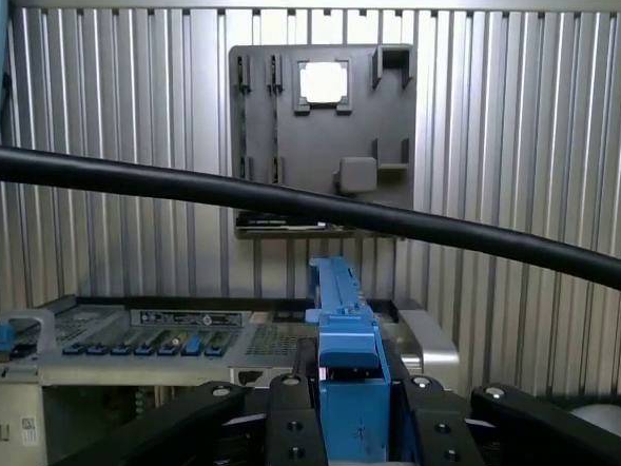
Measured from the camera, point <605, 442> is 0.082 m away.
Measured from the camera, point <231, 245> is 0.490 m away.
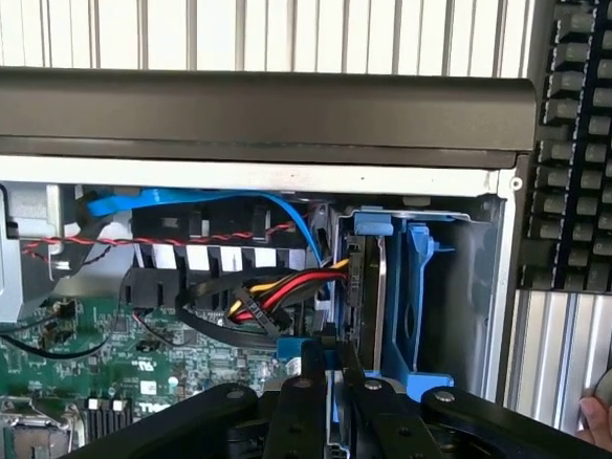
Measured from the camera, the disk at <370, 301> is 0.194 m away.
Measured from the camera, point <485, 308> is 0.190 m away.
